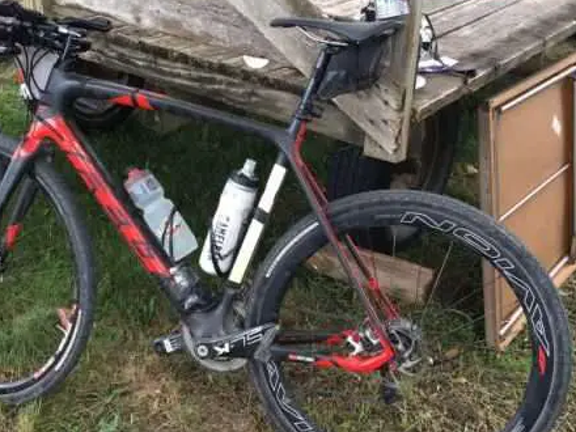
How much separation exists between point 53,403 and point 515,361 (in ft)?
5.89

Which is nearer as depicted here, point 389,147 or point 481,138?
point 389,147

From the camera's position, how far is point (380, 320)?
234cm

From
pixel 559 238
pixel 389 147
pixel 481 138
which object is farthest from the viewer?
pixel 559 238

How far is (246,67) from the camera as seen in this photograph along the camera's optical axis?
103 inches

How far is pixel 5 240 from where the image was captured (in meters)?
2.69

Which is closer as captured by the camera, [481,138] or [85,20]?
[85,20]

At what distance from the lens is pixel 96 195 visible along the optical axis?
8.36 ft

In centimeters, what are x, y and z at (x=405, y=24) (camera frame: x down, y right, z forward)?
(-56, 34, 217)

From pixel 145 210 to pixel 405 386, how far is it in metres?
1.08

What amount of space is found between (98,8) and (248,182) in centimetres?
113

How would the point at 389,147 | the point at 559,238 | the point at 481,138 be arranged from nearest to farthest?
the point at 389,147 < the point at 481,138 < the point at 559,238

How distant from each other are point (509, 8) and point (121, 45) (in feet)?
6.00

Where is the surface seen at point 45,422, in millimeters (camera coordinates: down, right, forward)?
(739, -871, 2670)

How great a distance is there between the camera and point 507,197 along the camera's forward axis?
118 inches

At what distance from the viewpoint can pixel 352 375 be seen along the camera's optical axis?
2.90 m

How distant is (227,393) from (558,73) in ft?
6.59

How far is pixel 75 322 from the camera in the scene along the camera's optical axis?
8.42 ft

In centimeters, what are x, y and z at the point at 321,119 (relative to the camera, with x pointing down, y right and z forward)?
(-33, 12, 257)

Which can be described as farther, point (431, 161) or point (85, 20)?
point (431, 161)

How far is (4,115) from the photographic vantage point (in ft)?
16.8

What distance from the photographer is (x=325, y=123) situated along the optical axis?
8.51 ft

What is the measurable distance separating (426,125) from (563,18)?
79 cm
